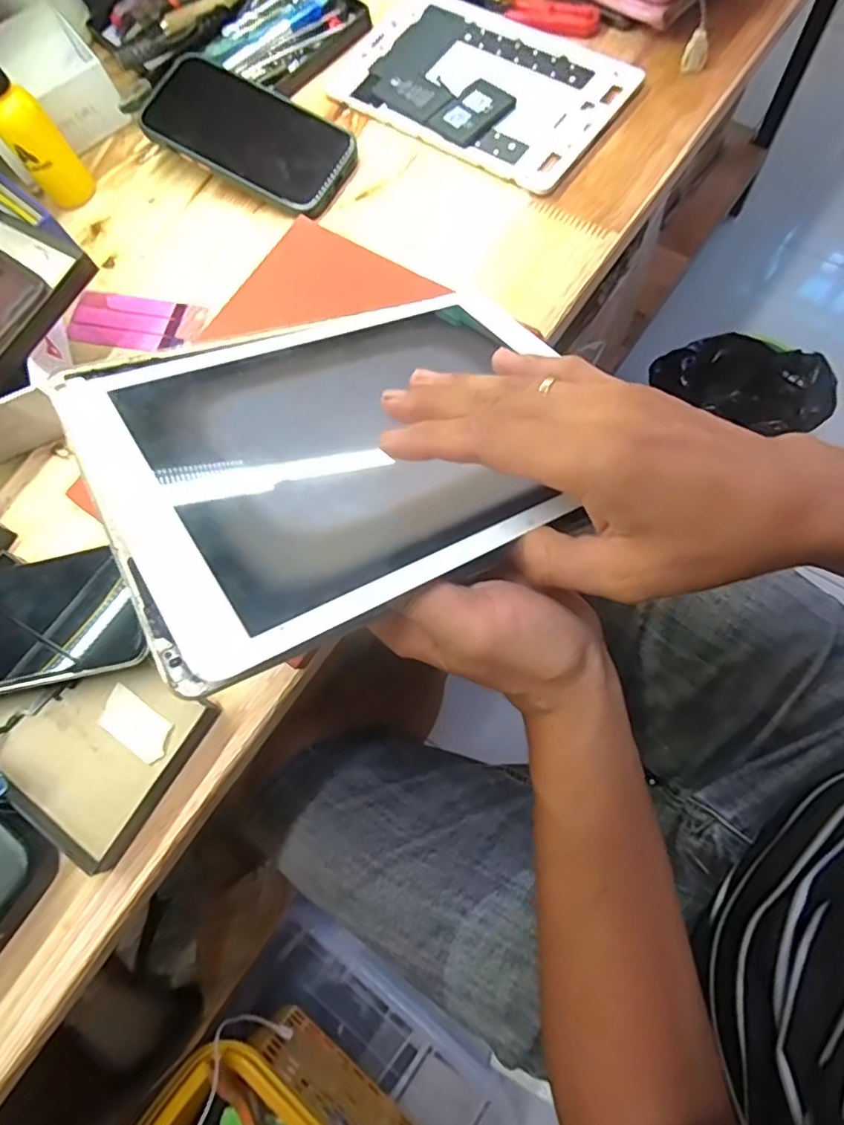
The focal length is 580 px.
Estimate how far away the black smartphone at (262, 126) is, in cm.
42.2
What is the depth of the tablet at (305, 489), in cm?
26.1
